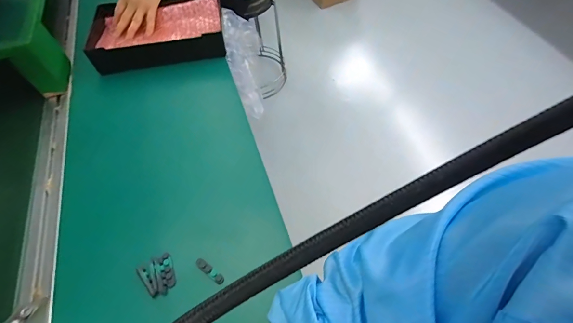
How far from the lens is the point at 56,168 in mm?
491

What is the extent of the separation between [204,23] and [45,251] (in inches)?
20.09

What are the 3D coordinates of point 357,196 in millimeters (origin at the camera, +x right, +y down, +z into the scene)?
(413, 204, 1816)

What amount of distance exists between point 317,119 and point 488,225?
151.7 centimetres

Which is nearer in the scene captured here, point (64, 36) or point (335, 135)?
point (64, 36)

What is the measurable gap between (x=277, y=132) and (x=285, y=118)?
0.292 ft

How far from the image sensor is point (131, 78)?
61.0 centimetres

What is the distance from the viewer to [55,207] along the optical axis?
1.476 feet

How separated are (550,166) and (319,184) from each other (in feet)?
5.08

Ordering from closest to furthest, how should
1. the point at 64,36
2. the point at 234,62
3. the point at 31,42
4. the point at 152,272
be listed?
the point at 152,272 < the point at 31,42 < the point at 64,36 < the point at 234,62

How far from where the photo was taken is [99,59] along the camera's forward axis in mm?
590

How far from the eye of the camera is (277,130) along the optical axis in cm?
168.2

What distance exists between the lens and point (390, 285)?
0.792ft

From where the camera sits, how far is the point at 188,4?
0.67m

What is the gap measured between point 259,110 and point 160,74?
1.313 feet

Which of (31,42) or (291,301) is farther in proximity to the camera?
(31,42)

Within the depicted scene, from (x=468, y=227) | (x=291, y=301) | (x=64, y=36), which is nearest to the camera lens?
(x=468, y=227)

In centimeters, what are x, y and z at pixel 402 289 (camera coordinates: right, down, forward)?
(8.8, 9.7, 23.5)

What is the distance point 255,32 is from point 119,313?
1.38m

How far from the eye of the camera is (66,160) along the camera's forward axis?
1.620 ft

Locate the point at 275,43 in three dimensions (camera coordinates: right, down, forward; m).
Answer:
(-0.058, -0.601, 1.583)

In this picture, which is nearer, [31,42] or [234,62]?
[31,42]

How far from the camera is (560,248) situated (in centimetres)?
15.2
